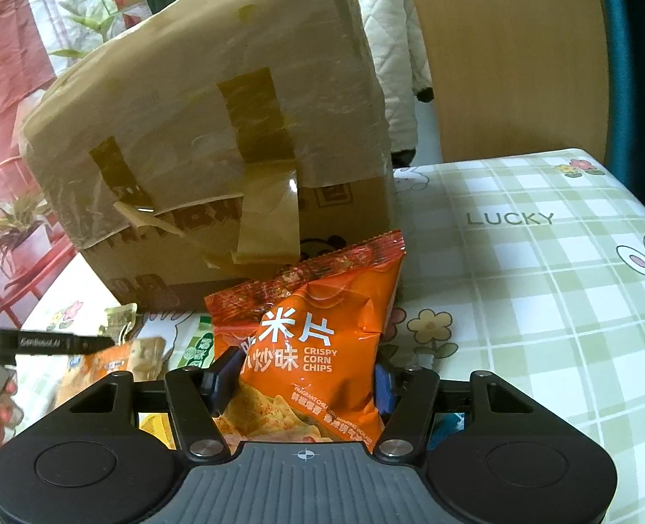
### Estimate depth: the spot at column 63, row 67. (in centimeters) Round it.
approx. 59 centimeters

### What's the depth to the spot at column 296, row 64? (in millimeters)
approx. 132 millimeters

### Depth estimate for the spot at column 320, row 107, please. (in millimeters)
approx. 146 millimeters

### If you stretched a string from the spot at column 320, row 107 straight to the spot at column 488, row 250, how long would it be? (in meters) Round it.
approx. 0.18 meters

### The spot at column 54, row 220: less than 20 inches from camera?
no

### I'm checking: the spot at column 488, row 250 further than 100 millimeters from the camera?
yes

